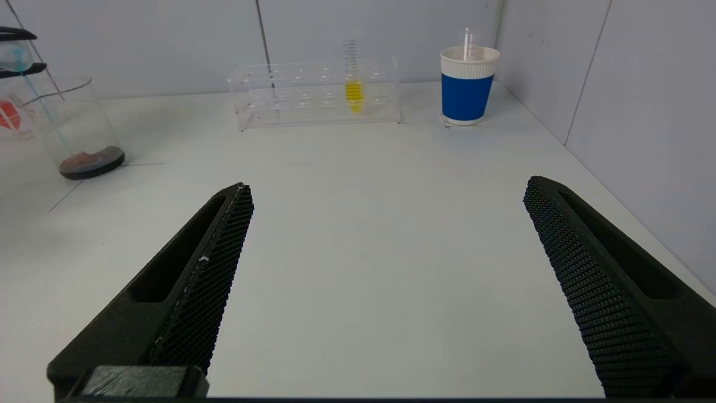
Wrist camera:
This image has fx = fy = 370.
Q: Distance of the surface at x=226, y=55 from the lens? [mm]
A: around 638 mm
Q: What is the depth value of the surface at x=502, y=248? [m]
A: around 0.314 m
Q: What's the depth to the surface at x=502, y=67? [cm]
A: around 63.4 cm
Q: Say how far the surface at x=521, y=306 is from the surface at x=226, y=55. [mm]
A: around 615 mm
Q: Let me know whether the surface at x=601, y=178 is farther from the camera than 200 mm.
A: yes
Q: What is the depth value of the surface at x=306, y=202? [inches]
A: around 15.0 in
